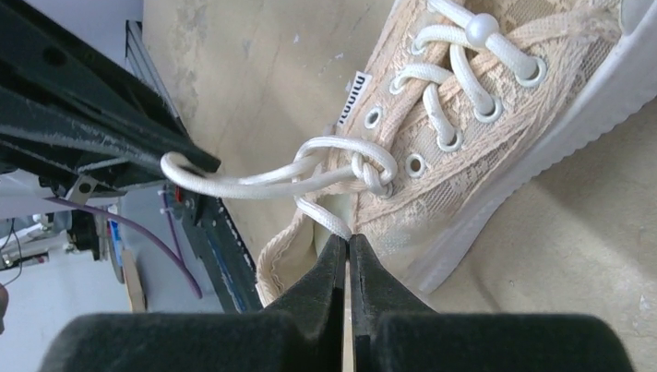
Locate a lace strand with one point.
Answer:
[323,219]

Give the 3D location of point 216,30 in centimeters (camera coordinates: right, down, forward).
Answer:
(-11.3, -15.8, 41.8)

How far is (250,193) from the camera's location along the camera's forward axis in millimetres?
169

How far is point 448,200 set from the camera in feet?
0.45

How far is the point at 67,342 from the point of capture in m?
0.03

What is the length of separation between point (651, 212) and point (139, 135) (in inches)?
8.27

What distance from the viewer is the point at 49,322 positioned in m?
2.69

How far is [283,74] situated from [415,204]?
21.2cm

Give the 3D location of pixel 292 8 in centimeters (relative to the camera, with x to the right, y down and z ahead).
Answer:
(-2.6, -13.0, 30.0)

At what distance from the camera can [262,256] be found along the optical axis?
19.7cm

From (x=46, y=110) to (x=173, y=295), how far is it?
1.867 ft

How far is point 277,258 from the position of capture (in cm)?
20.2

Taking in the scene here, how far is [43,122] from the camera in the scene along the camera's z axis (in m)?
0.18

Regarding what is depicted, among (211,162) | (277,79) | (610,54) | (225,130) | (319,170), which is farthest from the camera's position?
(225,130)

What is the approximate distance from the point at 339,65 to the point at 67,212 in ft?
5.58

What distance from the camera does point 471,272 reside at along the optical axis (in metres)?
0.20

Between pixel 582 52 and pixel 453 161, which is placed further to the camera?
pixel 453 161

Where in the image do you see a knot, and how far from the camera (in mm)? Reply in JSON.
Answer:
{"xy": [373, 169], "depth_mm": 146}

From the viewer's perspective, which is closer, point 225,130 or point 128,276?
point 225,130
